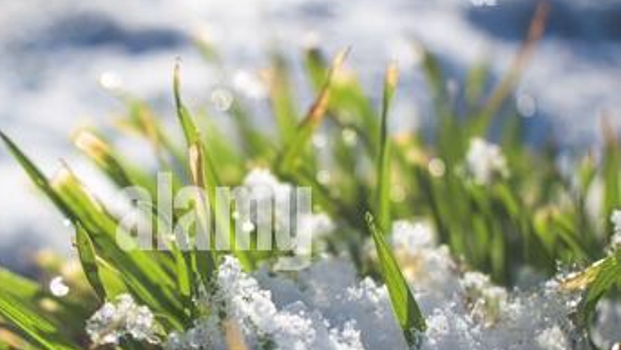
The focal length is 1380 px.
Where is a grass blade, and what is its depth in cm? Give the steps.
Pixel: (397, 289)
Endpoints: (368, 213), (417, 345)
Size in the image = sqrt((417 - 368)**2 + (345 - 213)**2) = 141 px
Actual size ~ 3.8 cm
Distance from the camera = focal length * actual size / size in the image = 1380 * 3.8 / 141 = 37.2 cm
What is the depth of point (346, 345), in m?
0.366
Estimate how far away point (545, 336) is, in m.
0.390
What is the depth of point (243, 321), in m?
0.373
